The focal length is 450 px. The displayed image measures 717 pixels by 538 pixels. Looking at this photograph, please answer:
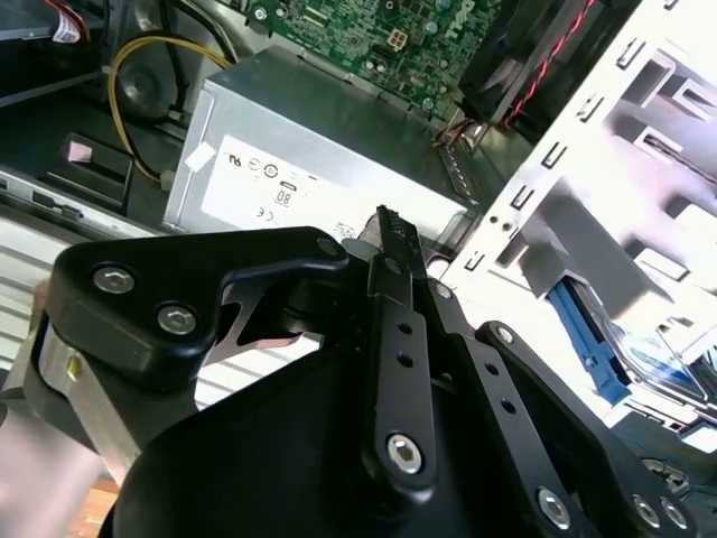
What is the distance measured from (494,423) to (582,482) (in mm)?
28

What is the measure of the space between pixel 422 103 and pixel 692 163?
21.4 cm

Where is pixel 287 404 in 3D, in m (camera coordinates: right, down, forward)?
(-0.012, 0.023, 0.074)

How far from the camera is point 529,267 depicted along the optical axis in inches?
15.90

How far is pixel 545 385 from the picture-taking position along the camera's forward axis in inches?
4.16

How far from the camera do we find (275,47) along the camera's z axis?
313 millimetres

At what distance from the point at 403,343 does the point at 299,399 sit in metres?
0.03

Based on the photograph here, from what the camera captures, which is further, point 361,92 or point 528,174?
point 361,92

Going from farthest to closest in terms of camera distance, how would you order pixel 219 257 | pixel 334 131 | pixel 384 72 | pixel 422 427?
1. pixel 384 72
2. pixel 334 131
3. pixel 219 257
4. pixel 422 427

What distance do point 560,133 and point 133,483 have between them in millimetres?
185

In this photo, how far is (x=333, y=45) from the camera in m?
0.31

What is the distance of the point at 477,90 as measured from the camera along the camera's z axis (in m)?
0.24

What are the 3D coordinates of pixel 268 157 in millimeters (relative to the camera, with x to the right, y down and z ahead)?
(-41, -50, 205)

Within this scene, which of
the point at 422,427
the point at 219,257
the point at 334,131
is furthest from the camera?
the point at 334,131

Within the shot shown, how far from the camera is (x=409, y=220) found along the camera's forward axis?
21.8cm

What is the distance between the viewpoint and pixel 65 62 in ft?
0.91

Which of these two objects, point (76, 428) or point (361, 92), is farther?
point (361, 92)

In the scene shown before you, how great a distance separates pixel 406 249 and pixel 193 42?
237mm

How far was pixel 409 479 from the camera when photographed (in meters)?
0.06

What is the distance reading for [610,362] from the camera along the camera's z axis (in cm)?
29.1

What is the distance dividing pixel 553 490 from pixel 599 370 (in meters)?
0.26

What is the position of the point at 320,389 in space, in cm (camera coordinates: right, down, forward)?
(-0.7, 2.2, 8.0)
